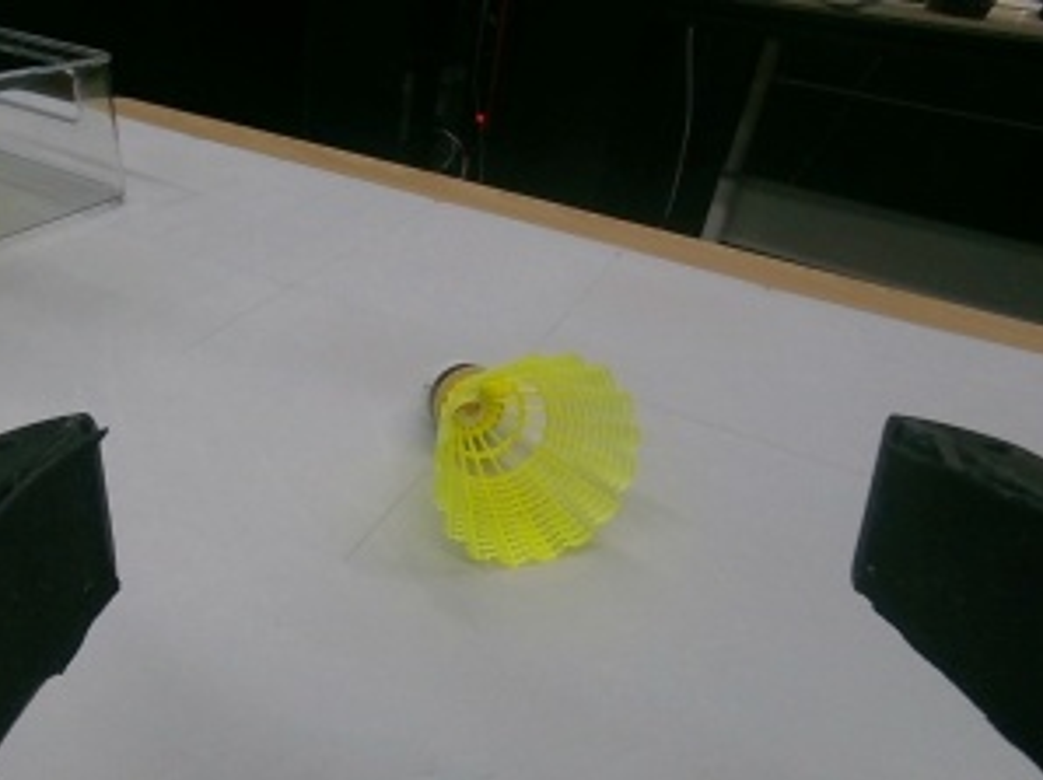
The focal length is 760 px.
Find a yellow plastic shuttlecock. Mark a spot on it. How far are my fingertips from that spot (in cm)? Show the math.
Where the fingertips would meet: pixel (479, 463), depth ≈ 11.2 cm
Yellow plastic shuttlecock: pixel (537, 414), depth ≈ 25.5 cm
Ahead = object depth − fingertip depth = 25.5 − 11.2 = 14.3 cm
Right of the fingertips ≈ 3.1 cm
Down from the fingertips ≈ -0.8 cm
Straight-line distance = √(ahead² + right² + down²) = √(14.3² + 3.1² + (-0.8)²) = 14.7 cm
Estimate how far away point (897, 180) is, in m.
1.357
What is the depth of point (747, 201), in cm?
150.1
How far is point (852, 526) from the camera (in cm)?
25.3
